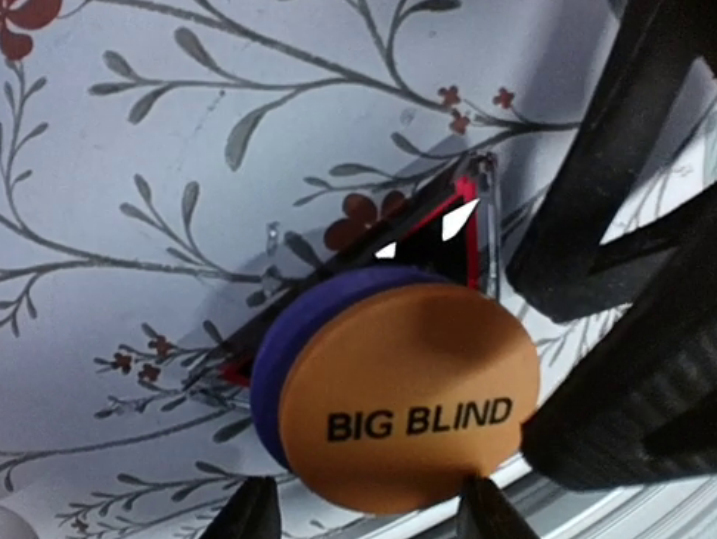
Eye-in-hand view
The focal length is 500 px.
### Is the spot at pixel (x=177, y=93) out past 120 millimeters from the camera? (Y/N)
N.

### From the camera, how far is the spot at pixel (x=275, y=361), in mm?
About 81 millimeters.

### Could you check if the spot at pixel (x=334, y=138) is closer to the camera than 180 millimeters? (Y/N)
Y.

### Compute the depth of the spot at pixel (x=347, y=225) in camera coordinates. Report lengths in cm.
About 9.0 centimeters.

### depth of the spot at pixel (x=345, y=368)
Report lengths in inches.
About 3.0 inches.

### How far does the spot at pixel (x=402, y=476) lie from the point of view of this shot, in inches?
About 3.4 inches.

